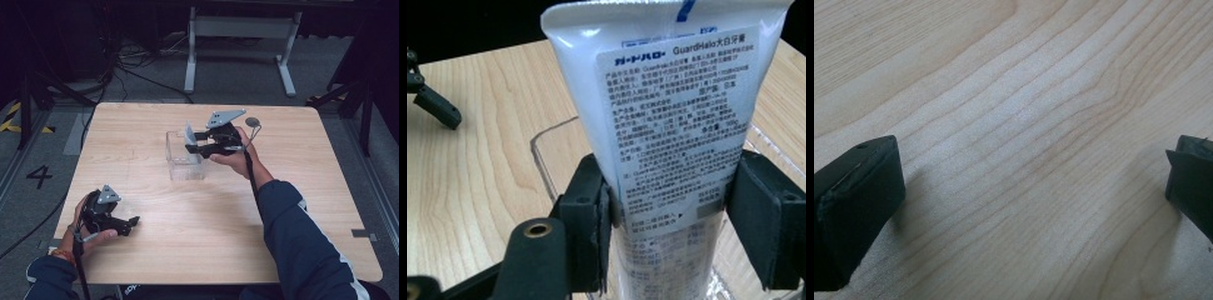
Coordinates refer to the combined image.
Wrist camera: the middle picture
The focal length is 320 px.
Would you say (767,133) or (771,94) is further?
(771,94)

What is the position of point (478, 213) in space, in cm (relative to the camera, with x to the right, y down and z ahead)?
(-9.5, 4.7, 24.9)

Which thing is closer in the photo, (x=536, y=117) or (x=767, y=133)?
(x=767, y=133)

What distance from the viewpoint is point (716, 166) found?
0.271 ft

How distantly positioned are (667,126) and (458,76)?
0.345 metres

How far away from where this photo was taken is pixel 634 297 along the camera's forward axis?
0.110 m

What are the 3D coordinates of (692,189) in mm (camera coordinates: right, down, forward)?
(24, 11, 84)

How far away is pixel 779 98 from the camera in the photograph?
1.019ft

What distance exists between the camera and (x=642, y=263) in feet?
0.311

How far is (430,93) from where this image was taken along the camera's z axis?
0.942ft

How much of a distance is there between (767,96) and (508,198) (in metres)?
0.267

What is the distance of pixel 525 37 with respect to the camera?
1259 millimetres

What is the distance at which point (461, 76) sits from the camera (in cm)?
36.3

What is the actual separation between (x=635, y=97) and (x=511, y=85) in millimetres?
301

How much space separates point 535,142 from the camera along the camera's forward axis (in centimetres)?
14.0

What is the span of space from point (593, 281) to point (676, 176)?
0.033 meters
